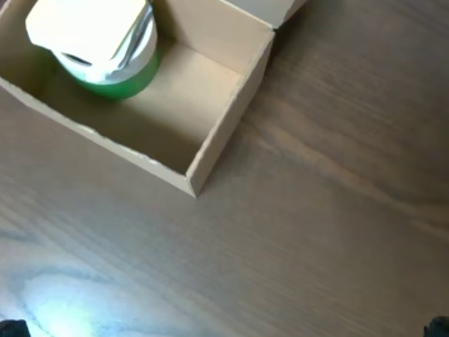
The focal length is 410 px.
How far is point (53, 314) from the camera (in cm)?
37.8
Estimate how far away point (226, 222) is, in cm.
39.1
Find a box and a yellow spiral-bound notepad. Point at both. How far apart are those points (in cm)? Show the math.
Box: pixel (167, 128), depth ≈ 40.0 cm
Yellow spiral-bound notepad: pixel (91, 6), depth ≈ 31.0 cm
Offset across the image ≈ 8.9 cm
Depth offset = 40.0 - 31.0 = 9.0 cm
Straight-line distance = sqrt(offset across the image^2 + depth offset^2) = sqrt(8.9^2 + 9.0^2) = 12.7 cm
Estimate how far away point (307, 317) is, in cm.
38.1
